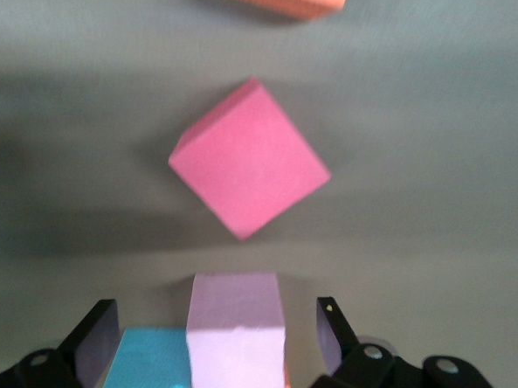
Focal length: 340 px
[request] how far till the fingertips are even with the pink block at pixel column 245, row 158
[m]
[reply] 0.015m
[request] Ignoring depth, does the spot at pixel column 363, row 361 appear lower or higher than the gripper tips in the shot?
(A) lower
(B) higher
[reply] A
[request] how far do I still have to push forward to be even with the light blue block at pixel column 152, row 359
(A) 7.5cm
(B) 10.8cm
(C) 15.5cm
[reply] A
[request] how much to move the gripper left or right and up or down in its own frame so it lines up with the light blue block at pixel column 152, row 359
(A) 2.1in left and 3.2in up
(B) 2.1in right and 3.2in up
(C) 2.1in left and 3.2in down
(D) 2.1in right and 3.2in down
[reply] C
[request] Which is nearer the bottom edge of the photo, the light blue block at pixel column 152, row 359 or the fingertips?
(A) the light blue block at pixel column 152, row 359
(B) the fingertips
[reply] A
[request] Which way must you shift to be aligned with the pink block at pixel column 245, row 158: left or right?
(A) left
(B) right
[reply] B
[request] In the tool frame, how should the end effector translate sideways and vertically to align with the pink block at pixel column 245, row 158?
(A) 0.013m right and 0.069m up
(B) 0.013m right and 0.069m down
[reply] A
